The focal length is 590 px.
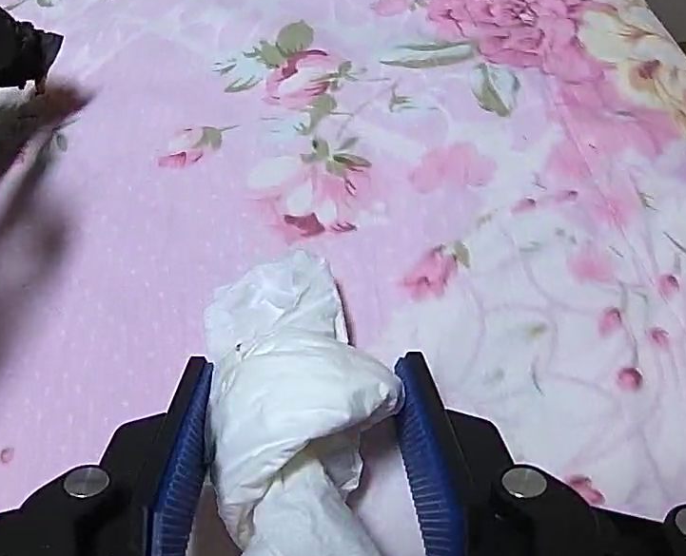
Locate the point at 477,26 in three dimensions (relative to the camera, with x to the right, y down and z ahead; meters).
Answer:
(0.050, -0.091, 0.197)

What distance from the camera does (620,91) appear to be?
16.8 cm

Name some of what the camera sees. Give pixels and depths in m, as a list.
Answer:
- twisted white paper wad (292,445): 0.092 m

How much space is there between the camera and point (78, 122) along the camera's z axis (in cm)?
20.8

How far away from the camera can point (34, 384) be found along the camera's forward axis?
140 millimetres

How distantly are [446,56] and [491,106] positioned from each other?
0.031 metres

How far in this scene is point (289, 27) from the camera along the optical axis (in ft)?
0.704

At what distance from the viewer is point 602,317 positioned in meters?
0.123

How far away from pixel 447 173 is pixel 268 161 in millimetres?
54

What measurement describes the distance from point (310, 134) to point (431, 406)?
0.106 m

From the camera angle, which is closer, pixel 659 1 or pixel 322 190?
pixel 322 190

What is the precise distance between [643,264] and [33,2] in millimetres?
353

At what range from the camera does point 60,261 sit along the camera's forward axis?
0.165 m

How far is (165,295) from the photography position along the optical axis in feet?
0.497

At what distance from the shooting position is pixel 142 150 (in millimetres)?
189

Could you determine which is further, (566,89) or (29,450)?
(566,89)

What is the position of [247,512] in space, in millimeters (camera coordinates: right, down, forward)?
(-15, 39, 92)

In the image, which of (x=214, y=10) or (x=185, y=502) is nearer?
(x=185, y=502)
